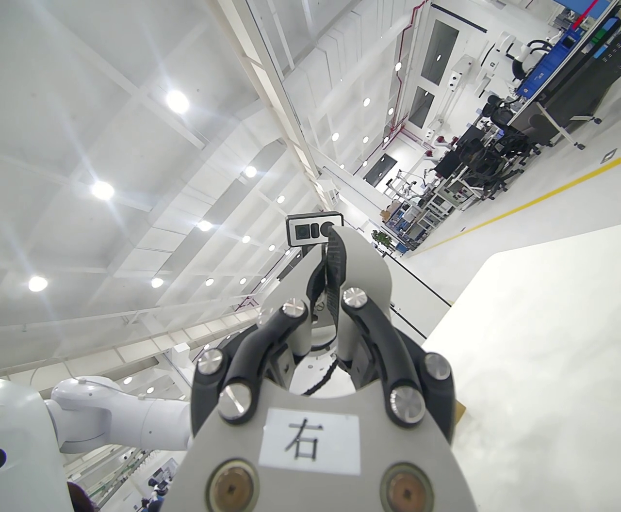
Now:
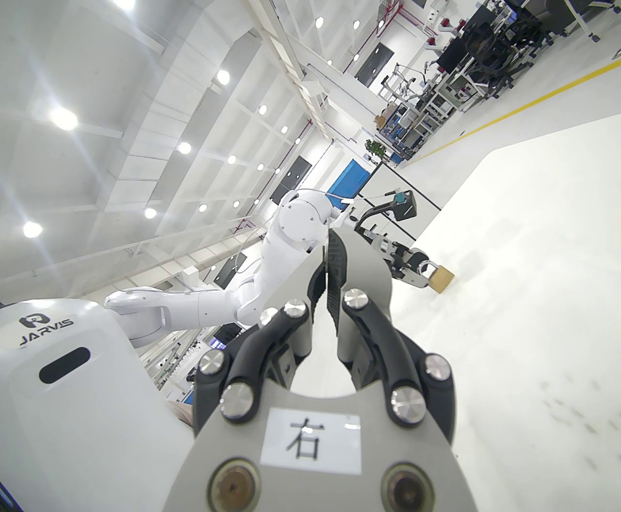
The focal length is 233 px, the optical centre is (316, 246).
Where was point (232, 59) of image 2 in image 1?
[260, 159]
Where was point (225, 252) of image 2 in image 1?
[222, 330]
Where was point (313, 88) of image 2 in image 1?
[327, 185]
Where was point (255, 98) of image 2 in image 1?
[276, 190]
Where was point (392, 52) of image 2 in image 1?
[395, 161]
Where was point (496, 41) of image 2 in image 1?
[486, 153]
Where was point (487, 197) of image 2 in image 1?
[499, 305]
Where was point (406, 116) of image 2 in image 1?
[409, 211]
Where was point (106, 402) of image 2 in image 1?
out of view
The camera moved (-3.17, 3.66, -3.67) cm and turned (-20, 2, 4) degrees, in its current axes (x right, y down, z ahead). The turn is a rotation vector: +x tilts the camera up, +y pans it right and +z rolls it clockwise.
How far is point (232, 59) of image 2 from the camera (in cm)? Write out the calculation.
Same point in image 1: (260, 159)
Lens distortion: too large to triangulate
Depth ≈ 316.0 cm
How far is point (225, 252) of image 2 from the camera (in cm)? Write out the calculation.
Same point in image 1: (222, 330)
Lens distortion: small
With the camera's turn undone = (222, 330) rotated by (20, -2, -4) degrees = (222, 252)
Disparity in x = 222 - 225 = -3 px, too small to triangulate
Depth ≈ 606.1 cm
